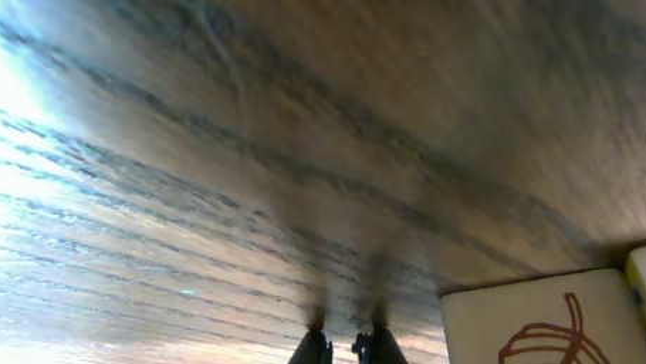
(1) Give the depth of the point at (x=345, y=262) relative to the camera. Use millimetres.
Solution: 66 mm
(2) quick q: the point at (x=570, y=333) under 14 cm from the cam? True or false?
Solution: true
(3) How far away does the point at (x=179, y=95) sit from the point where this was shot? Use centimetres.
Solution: 3.8 cm
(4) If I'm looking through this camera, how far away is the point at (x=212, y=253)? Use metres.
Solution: 0.063 m
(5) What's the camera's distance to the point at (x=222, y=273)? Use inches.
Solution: 2.7 in
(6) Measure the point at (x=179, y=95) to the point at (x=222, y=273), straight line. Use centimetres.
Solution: 3.6 cm
